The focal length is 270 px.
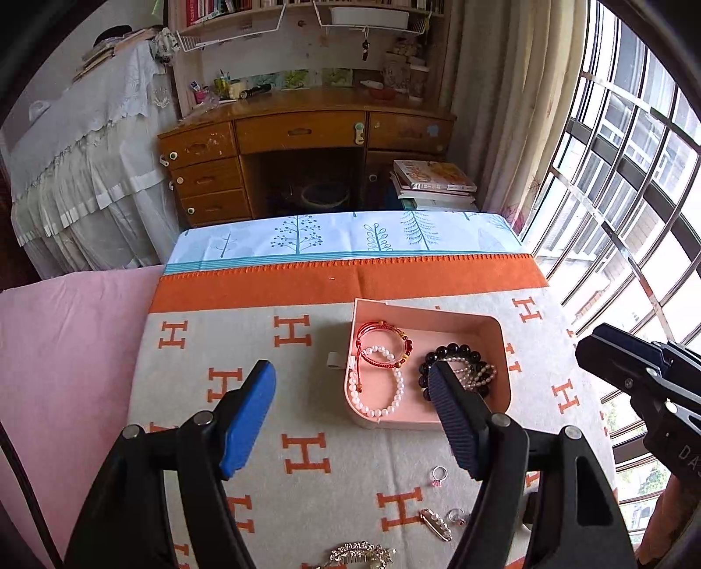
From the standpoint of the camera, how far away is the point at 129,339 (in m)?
0.427

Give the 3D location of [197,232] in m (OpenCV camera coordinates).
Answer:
(-0.285, -0.122, 0.442)

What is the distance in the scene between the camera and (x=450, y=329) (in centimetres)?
31.9

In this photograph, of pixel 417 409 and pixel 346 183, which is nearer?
pixel 417 409

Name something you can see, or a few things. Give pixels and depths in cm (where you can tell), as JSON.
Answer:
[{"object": "sparkly hair comb", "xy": [364, 554]}, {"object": "red cord bracelet", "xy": [377, 333]}, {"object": "pink sheet", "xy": [66, 350]}, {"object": "pink tray", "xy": [495, 333], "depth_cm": 28.3}, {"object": "white pearl bracelet", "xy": [394, 403]}, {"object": "H-patterned blanket", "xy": [307, 342], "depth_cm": 31.7}]

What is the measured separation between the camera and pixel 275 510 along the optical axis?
199 millimetres

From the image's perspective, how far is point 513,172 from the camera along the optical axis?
1.902ft

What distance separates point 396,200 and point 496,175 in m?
0.359

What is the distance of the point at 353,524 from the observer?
0.193 m

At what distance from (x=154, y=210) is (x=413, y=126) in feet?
3.778

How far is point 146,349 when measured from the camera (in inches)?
11.61

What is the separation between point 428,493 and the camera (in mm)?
212

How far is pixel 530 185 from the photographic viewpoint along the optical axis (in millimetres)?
556

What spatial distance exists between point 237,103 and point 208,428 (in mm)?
1306

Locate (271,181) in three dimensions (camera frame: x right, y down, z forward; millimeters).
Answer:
(-390, -580, 1233)

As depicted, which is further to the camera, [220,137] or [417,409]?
[220,137]

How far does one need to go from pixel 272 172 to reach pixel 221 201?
12.29 inches
